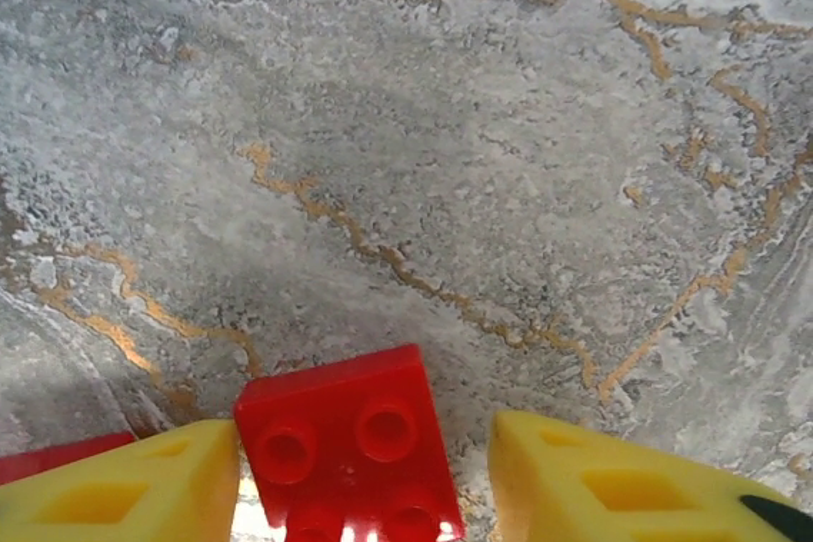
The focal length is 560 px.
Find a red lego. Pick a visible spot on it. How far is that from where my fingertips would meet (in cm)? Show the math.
Where the fingertips would meet: pixel (364, 440), depth ≈ 9.3 cm
Red lego: pixel (342, 436), depth ≈ 8.7 cm
Ahead = object depth − fingertip depth = 8.7 − 9.3 = -0.6 cm
Right of the fingertips ≈ -0.4 cm
Down from the fingertips ≈ -0.3 cm
Straight-line distance = √(ahead² + right² + down²) = √((-0.6)² + (-0.4)² + (-0.3)²) = 0.8 cm
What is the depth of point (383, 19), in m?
0.09
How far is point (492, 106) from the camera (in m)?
0.09
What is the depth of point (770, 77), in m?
0.09
